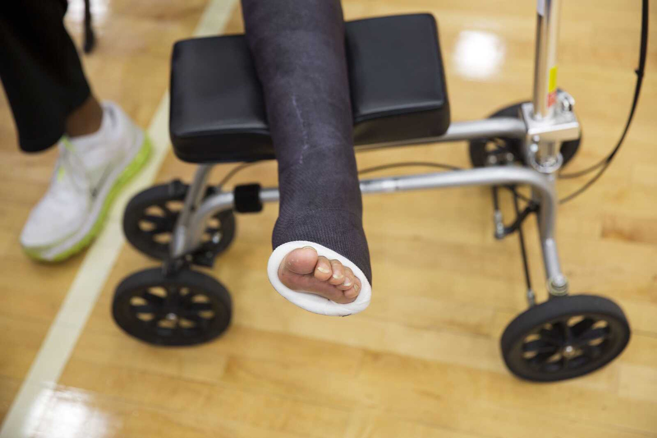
In reality, the white sneaker is 11 centimeters wide.
The black vinyl cushion located at (372,77) and the white sneaker located at (85,186) sit about 58 centimeters from each other.
Lengthwise, the white cast toe padding comes in at around 11 centimeters.
The z-distance from the camera to the black vinyl cushion is 134 centimeters.
Comparing the real dimensions of the black rubber wheel located at (565,338) and the black vinyl cushion, the bigger is the black vinyl cushion.
Of the pair the black rubber wheel located at (565,338) and the white cast toe padding, the one farther out is the black rubber wheel.
